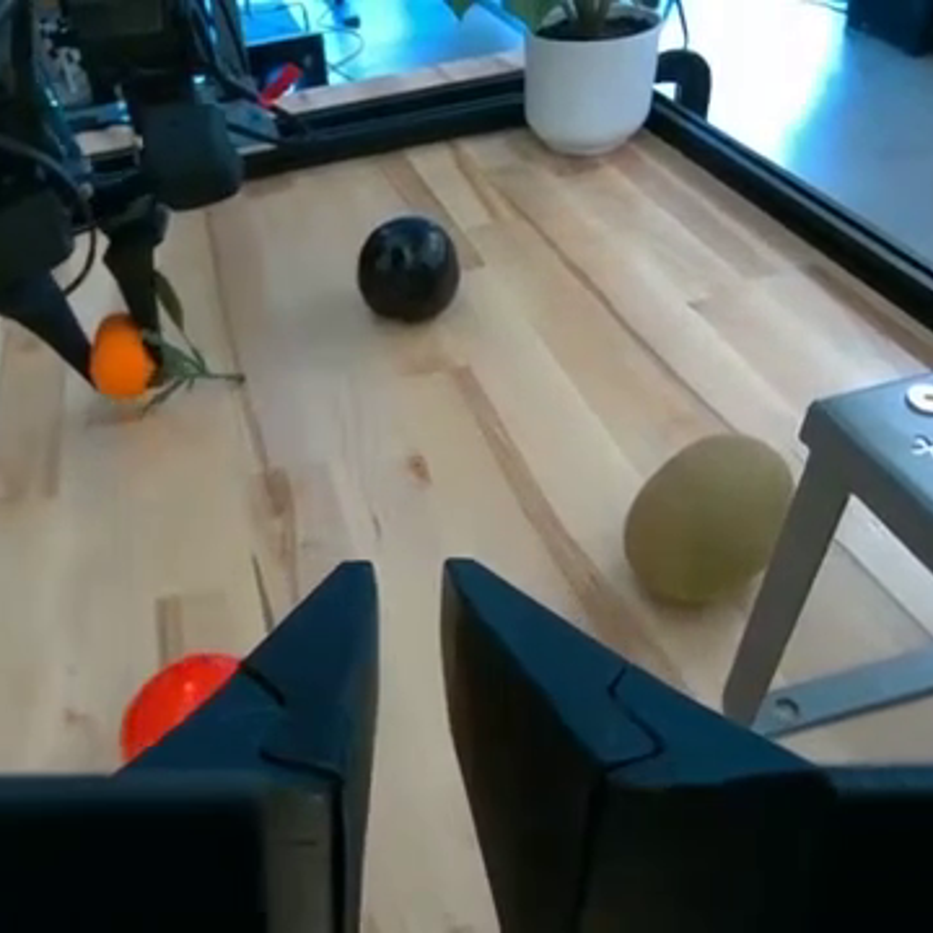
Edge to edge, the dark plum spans 56 mm.
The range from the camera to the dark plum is 464 mm.
